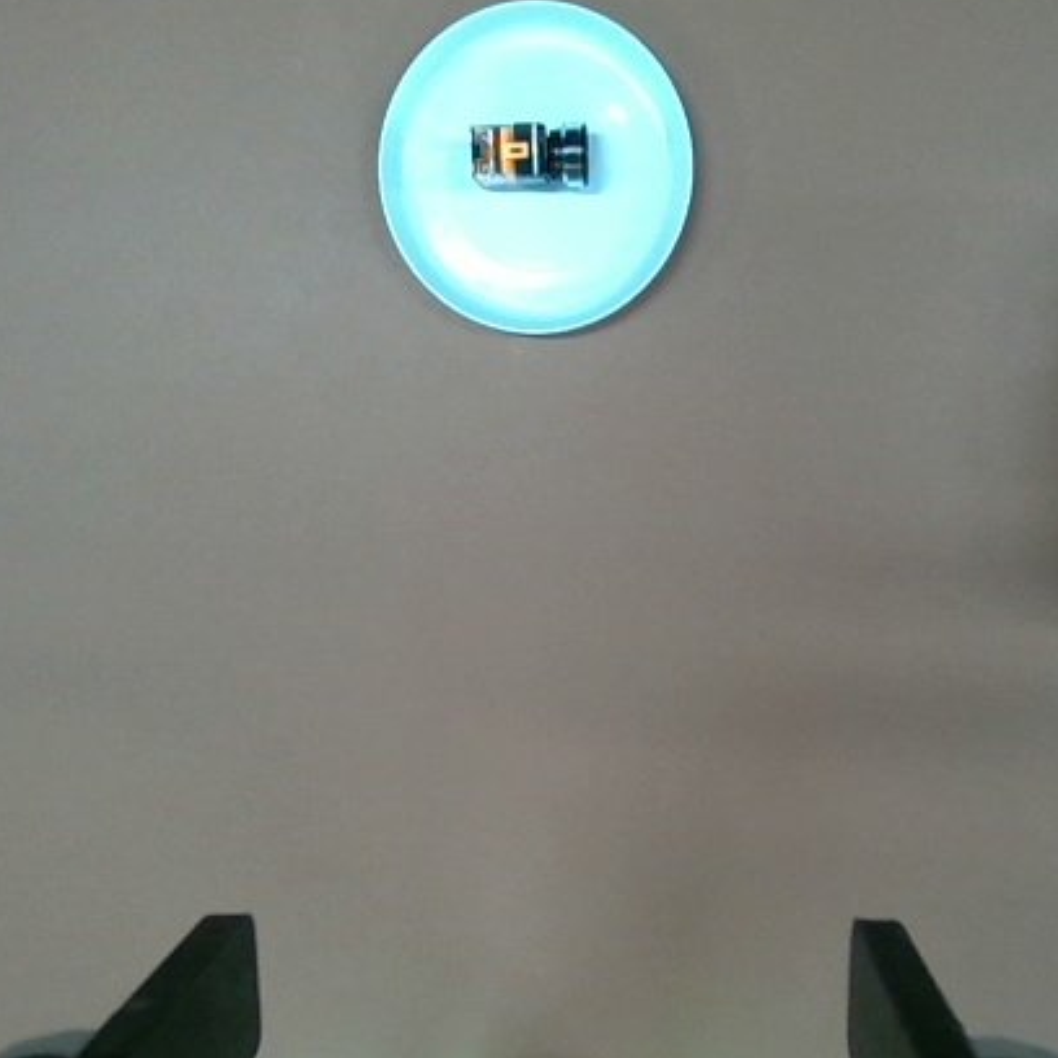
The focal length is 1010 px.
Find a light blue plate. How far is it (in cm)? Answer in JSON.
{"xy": [468, 258], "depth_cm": 60.7}
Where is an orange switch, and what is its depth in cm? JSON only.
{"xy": [527, 151], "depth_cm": 56.7}
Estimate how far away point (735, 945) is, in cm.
70.0
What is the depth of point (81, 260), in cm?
62.4
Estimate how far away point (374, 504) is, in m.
0.647
